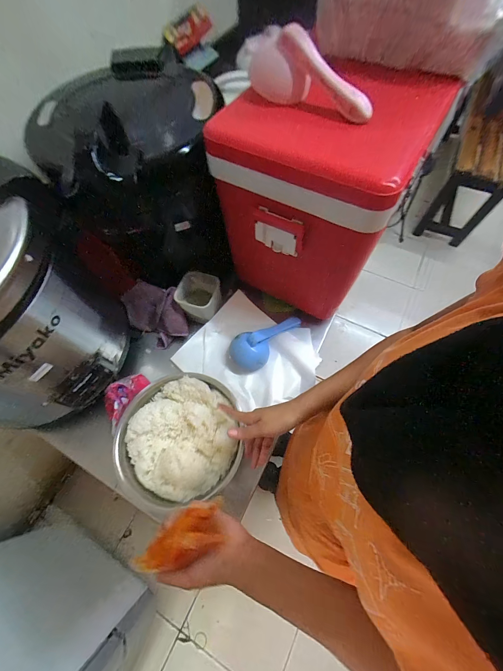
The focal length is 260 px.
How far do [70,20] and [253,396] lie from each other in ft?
3.681

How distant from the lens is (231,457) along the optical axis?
47.9cm

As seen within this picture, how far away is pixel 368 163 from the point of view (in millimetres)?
550

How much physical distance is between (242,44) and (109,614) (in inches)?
70.63

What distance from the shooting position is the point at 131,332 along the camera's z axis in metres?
0.668

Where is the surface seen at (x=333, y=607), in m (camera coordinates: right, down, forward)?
(0.092, 0.304, 0.291)

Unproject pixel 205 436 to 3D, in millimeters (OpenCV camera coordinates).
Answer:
(-84, 185, 478)

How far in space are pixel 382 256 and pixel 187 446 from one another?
176.0 centimetres

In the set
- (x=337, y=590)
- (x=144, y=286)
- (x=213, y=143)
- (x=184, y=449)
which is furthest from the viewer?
(x=144, y=286)

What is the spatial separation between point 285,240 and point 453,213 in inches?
68.79

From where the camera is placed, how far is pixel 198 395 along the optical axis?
51.0 centimetres

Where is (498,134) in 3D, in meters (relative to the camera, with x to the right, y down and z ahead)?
(1.495, -1.220, 1.578)

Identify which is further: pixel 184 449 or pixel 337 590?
pixel 184 449

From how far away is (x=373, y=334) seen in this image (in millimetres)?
1429

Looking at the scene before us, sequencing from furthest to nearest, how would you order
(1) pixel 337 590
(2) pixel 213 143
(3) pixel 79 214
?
(3) pixel 79 214, (2) pixel 213 143, (1) pixel 337 590

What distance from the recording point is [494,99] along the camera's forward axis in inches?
52.80

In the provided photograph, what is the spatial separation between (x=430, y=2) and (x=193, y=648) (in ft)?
5.965

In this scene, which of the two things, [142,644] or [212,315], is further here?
[142,644]

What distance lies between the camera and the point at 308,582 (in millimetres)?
307

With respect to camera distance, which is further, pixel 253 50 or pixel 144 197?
pixel 253 50

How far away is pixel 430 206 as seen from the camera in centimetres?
157.9

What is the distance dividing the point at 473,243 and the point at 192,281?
6.157 ft

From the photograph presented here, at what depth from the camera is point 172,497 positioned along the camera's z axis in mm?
452
